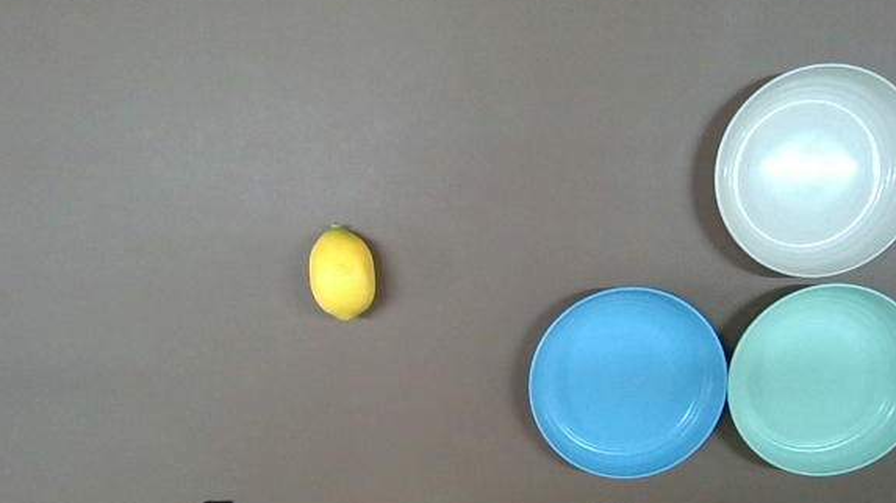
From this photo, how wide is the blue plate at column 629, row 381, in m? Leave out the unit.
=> 0.197
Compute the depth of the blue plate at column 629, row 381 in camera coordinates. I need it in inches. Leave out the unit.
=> 24.6
